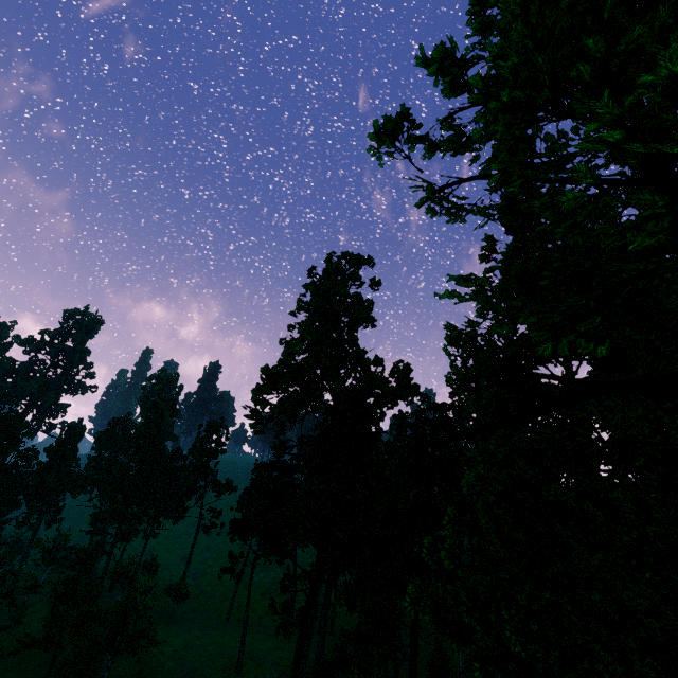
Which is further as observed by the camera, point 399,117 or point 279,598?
point 279,598

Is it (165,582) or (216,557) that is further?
(216,557)

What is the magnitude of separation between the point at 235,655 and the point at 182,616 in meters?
15.4

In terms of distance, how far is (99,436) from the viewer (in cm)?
6850

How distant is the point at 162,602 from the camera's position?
56625mm

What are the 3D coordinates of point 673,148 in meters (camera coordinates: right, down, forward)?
(3.04, -1.73, 3.08)

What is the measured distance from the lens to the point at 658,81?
2.88 meters

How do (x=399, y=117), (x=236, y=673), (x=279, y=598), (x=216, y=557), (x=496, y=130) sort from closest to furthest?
(x=496, y=130) → (x=399, y=117) → (x=236, y=673) → (x=279, y=598) → (x=216, y=557)

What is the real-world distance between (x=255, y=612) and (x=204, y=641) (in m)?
13.7

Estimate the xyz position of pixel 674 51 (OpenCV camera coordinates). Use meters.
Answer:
(2.63, -2.26, 2.66)

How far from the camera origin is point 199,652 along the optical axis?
142 ft

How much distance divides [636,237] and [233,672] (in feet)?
184

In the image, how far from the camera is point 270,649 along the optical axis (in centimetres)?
4603

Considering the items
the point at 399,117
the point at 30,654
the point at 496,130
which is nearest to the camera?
the point at 496,130

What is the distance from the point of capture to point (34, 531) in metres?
61.8

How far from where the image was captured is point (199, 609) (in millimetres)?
55906

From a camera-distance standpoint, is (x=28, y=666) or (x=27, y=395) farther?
(x=27, y=395)

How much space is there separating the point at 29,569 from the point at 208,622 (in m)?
46.6

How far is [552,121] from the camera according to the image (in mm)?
10547

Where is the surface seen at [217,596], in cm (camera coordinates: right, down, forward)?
(-2171, 4618, 6069)

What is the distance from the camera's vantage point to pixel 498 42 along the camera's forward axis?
6023 millimetres

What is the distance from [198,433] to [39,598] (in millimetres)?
33973

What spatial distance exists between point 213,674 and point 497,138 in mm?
56090
